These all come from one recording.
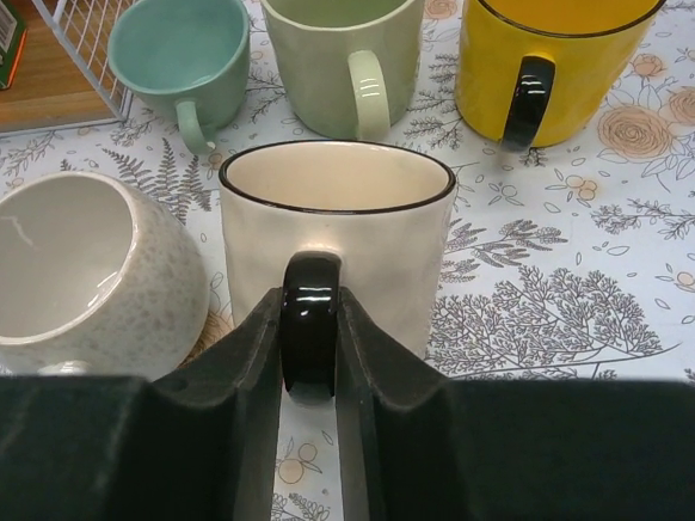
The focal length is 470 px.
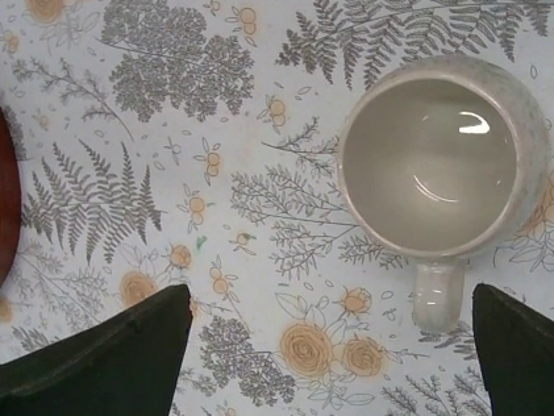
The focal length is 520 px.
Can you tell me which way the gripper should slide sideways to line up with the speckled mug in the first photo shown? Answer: Left
